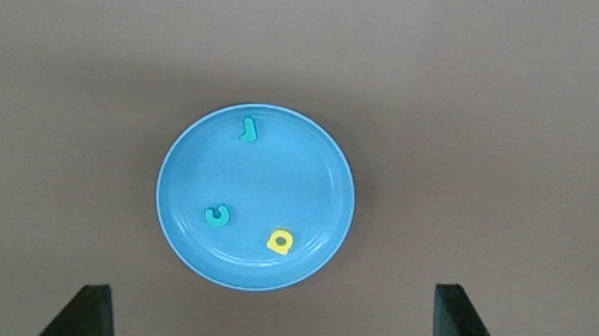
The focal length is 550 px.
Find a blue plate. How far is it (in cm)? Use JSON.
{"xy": [256, 189], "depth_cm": 56.7}
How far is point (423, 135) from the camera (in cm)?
57.1
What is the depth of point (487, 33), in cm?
55.5
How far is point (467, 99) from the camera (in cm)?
56.6
